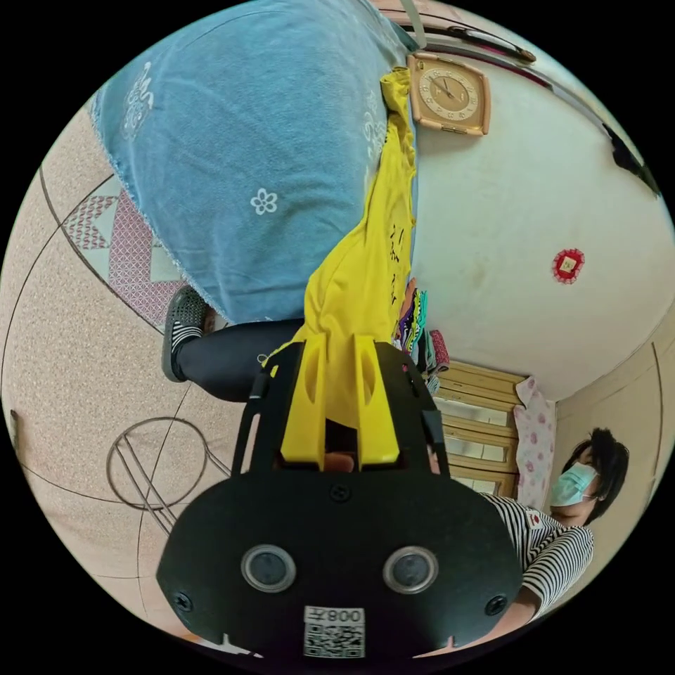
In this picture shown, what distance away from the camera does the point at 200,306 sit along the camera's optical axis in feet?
1.958

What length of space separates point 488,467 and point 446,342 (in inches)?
64.45

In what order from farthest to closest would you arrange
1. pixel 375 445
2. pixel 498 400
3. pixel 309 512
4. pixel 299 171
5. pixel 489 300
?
pixel 498 400
pixel 489 300
pixel 299 171
pixel 375 445
pixel 309 512

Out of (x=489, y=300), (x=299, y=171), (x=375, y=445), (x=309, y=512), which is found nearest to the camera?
(x=309, y=512)

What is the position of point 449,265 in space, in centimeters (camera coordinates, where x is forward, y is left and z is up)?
(135.3, -85.3, 61.1)

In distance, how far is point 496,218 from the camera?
2.886 feet

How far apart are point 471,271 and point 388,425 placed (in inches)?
67.25

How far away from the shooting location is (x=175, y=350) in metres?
0.515

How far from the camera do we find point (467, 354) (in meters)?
2.237

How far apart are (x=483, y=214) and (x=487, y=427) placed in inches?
90.16

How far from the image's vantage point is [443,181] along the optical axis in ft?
2.808

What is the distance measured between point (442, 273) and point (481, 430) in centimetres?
191.4

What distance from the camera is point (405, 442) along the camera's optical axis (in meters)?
0.065

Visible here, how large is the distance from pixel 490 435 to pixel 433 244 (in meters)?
2.263

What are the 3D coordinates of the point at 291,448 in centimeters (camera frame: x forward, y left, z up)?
(6.3, 1.7, -3.7)

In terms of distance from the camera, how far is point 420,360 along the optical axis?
6.027 feet

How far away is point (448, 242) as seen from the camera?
47.35 inches

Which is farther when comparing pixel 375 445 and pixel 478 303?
pixel 478 303

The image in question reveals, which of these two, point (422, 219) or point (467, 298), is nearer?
point (422, 219)

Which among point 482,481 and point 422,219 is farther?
point 482,481

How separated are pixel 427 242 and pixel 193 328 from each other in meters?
1.511

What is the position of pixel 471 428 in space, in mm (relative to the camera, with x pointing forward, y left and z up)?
(1957, -1571, -1026)

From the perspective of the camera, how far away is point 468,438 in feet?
6.276
